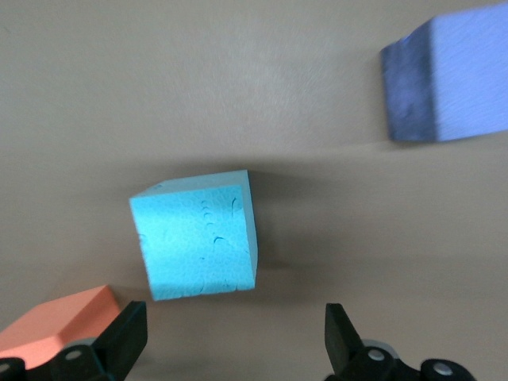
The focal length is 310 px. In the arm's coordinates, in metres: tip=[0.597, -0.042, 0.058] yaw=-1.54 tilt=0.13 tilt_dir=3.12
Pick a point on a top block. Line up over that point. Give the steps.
Top block: at (445, 73)
Spot straight below the gripper: (243, 256)
Error right in the picture: about 0.105 m
Error up in the picture: about 0.119 m
Picture right, in the arm's axes = (cos(yaw), sin(yaw)) = (cos(-1.54), sin(-1.54)) = (0.031, -1.000)
Picture up, in the arm's axes = (-sin(yaw), cos(yaw)) = (1.000, 0.031)
Move = error right * picture right + error up * picture up = 0.105 * (0.031, -1.000) + 0.119 * (1.000, 0.031) = (0.122, -0.101) m
New position = tip + move = (0.597, -0.042) + (0.122, -0.101) = (0.719, -0.143) m
Distance to move = sqrt(0.122^2 + (-0.101)^2) = 0.158 m
Lined up already (within 0.02 m)? 0.158 >= 0.02, so no
